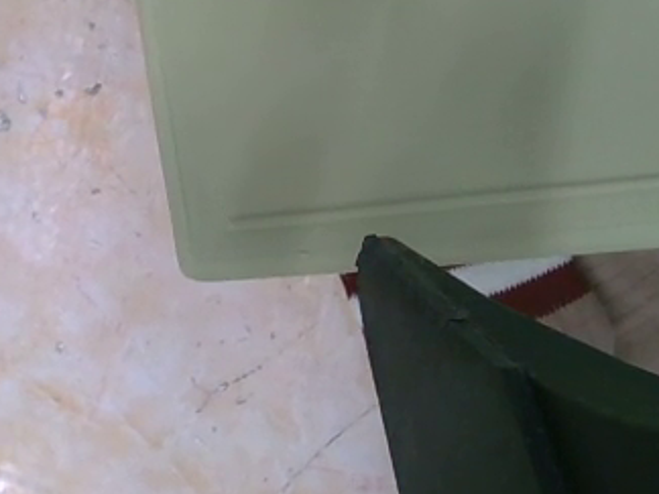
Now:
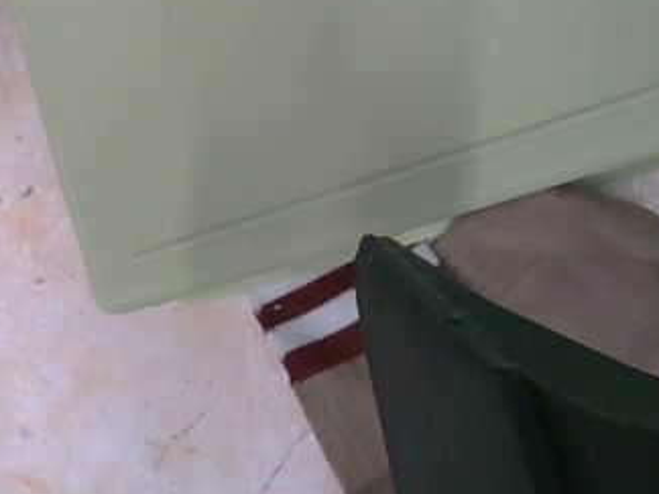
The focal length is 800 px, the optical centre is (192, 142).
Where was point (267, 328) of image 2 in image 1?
[351, 291]
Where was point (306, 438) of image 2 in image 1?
[371, 412]
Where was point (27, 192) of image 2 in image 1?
[93, 89]
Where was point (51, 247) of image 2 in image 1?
[114, 156]
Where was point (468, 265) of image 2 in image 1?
[605, 266]
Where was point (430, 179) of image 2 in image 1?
[637, 201]
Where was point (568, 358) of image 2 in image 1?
on the gripper
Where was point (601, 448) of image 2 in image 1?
on the gripper
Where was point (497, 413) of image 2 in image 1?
on the gripper
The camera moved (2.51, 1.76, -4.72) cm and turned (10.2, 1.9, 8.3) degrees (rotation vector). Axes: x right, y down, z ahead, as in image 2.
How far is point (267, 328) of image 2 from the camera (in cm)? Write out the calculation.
In image 1: (351, 291)
Lens distortion: small
With the camera's turn undone = (351, 291) rotated by (-10.2, -1.9, -8.3) degrees = (362, 419)
Parallax in x = 362 - 267 = 95 px
Pixels from centre = 362 - 192 = 170 px
Depth = (focal length * move right - pixels from centre * move ahead) / parallax = (800 * 2.51 - 170 * (-4.72)) / 95 = (2008 - (-802.4)) / 95 = 2810.4 / 95 = 29.6 cm
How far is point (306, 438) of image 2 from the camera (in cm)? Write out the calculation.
In image 1: (371, 412)
Lens distortion: small
With the camera's turn undone = (371, 412) rotated by (-10.2, -1.9, -8.3) degrees = (406, 549)
Parallax in y = 549 - 438 = 111 px
Pixels from centre = 549 - 142 = 407 px
Depth = (focal length * move down - pixels from centre * move ahead) / parallax = (800 * 1.76 - 407 * (-4.72)) / 111 = (1408 - (-1921.04)) / 111 = 3329.04 / 111 = 30.0 cm
